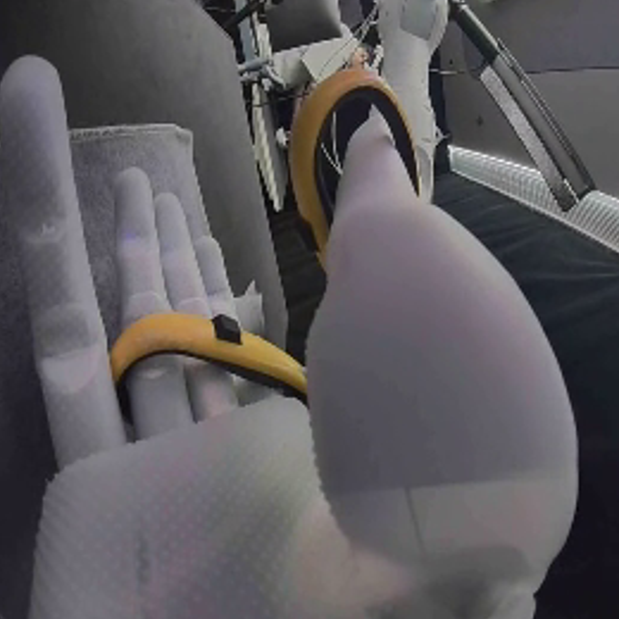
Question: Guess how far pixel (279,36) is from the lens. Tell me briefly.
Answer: Pixel (279,36) appears at a camera distance of 1281 mm.

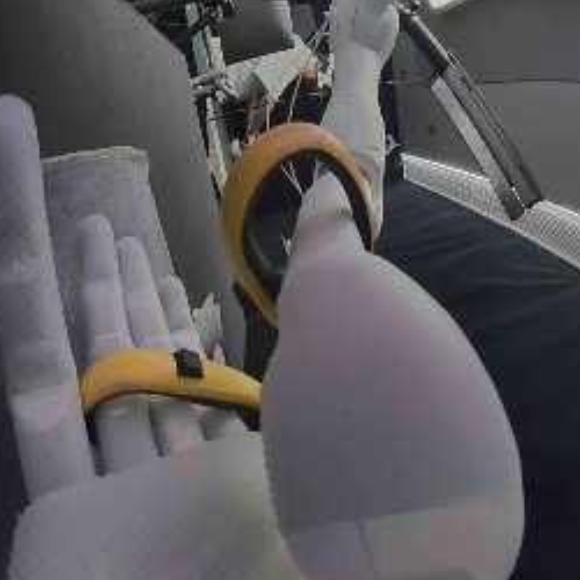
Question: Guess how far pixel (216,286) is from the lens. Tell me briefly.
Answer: Pixel (216,286) appears at a camera distance of 606 mm.

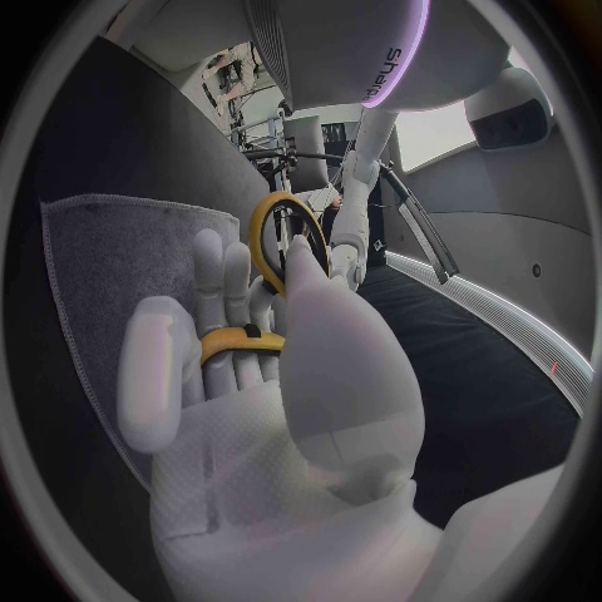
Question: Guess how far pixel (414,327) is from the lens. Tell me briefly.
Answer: Pixel (414,327) appears at a camera distance of 1236 mm.

